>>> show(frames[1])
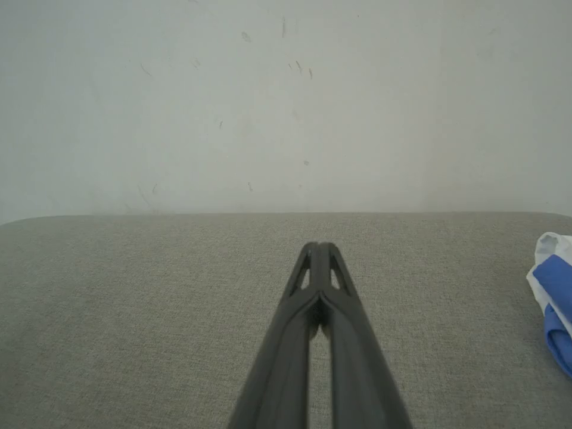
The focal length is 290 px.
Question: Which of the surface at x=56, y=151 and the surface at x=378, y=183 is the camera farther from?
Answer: The surface at x=56, y=151

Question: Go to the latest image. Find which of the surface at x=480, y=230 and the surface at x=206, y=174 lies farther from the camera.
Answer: The surface at x=206, y=174

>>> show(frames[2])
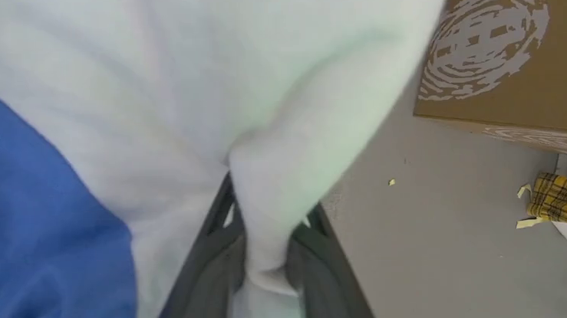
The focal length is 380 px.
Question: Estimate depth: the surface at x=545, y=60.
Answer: 485 millimetres

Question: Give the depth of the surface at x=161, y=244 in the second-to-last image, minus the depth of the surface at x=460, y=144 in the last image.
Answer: -283 millimetres

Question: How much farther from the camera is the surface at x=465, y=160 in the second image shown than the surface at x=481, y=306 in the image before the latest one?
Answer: 456 millimetres

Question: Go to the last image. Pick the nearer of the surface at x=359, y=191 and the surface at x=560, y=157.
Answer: The surface at x=359, y=191

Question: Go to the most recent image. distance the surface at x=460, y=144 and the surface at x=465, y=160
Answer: 32 millimetres

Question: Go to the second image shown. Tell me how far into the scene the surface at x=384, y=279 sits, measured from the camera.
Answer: 641 millimetres

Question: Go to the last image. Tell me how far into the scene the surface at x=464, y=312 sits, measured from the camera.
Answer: 757 millimetres

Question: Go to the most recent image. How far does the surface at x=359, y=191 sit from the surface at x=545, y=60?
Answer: 300 millimetres

